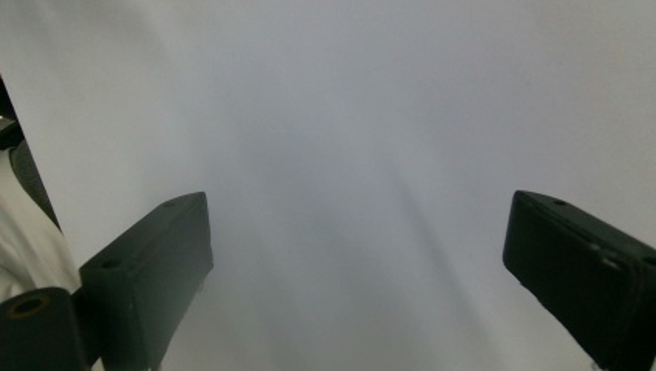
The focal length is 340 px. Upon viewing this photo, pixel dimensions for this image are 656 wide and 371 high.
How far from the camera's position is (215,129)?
0.195 metres

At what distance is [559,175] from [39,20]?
1.045 ft

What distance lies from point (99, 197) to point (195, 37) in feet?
0.369

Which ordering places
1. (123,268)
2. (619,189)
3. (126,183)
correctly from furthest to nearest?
(126,183) → (619,189) → (123,268)

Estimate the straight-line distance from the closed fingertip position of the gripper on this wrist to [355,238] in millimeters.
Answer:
76

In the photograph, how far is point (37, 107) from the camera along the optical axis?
211mm

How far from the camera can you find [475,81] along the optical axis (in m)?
0.176

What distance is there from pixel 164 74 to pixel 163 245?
162 millimetres

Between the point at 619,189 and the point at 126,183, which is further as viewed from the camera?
the point at 126,183

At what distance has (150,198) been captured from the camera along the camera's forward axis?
0.200m

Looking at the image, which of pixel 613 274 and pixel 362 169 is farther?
pixel 362 169

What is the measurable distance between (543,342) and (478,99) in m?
0.130

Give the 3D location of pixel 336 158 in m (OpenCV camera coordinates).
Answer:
(0.005, -0.015, 0.186)

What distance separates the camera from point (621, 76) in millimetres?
167

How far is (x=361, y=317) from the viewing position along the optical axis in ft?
0.605

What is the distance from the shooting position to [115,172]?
0.666 ft

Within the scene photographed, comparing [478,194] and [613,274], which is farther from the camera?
[478,194]

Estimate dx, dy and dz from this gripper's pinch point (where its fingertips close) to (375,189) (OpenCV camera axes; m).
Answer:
(0.017, -0.004, 0.071)

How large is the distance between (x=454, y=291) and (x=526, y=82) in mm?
115

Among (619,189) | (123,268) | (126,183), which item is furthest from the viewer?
(126,183)

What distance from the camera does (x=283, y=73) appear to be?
0.624 ft

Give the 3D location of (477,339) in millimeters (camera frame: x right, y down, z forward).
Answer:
(79, 82, 177)

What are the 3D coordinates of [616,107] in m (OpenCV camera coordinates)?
(0.145, -0.039, 0.168)

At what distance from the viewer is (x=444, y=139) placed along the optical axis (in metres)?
0.179

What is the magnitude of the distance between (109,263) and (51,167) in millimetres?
197

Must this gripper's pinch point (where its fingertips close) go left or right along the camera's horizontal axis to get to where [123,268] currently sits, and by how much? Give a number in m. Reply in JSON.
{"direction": "left", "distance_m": 0.046}

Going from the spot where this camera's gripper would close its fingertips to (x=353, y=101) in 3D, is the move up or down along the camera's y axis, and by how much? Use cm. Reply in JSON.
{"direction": "up", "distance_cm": 5.3}
